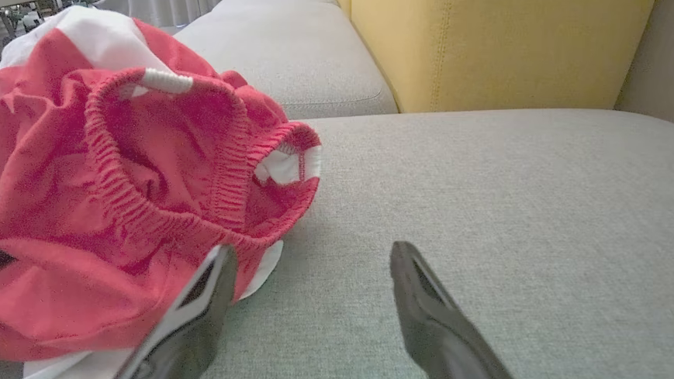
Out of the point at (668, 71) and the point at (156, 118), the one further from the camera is the point at (668, 71).
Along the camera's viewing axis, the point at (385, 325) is 20 cm out.
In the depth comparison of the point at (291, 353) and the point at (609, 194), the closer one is the point at (291, 353).
